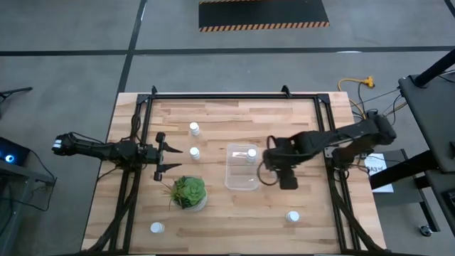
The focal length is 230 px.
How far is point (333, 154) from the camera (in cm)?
92.5
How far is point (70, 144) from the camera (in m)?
0.836
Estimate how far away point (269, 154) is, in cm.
67.6
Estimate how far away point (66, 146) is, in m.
0.835
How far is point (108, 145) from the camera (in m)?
0.858
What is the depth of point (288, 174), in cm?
78.0
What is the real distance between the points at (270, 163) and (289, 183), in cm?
14.1
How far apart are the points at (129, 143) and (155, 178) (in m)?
0.161
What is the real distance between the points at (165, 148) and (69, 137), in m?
0.354
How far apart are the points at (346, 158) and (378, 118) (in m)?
0.225
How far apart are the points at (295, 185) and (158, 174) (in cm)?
49.5
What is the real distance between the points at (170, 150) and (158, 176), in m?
0.111
